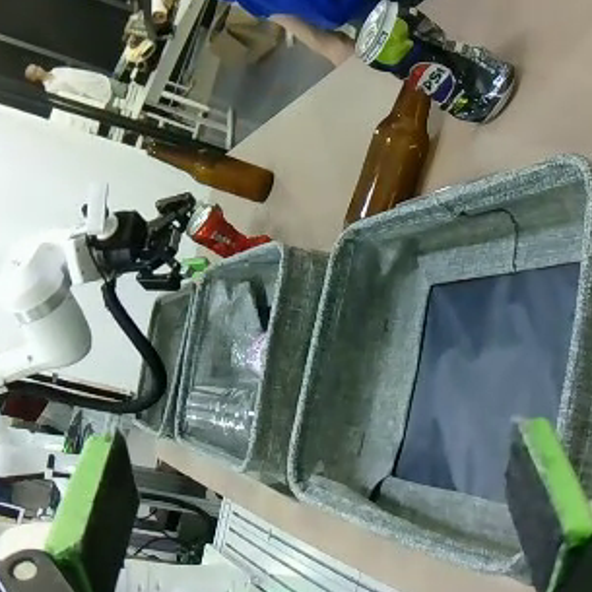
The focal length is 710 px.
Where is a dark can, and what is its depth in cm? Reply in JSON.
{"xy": [402, 43], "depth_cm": 52.3}
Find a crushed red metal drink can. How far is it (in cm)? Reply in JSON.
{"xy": [208, 231], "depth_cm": 91.7}
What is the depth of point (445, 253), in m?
0.553
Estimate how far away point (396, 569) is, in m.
0.516
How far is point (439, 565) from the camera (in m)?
0.473
